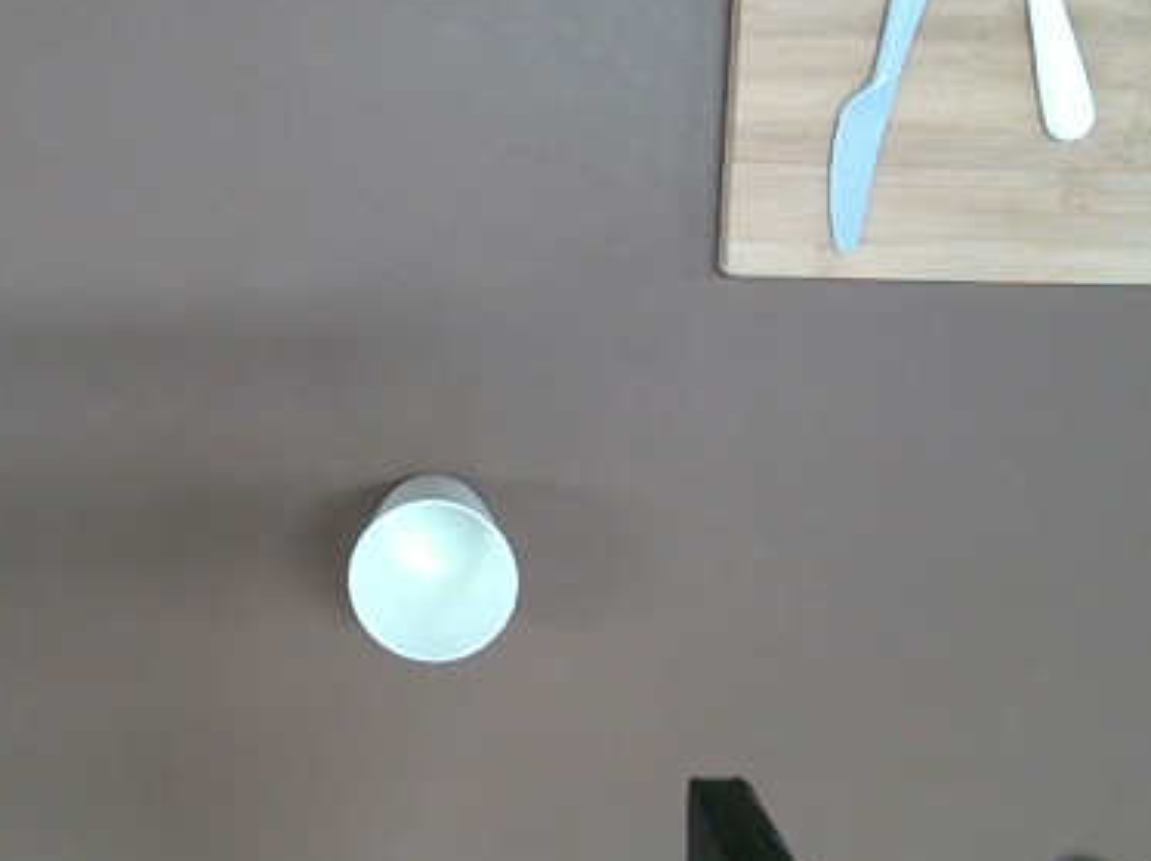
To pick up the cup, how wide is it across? Approx. 7.6 cm.
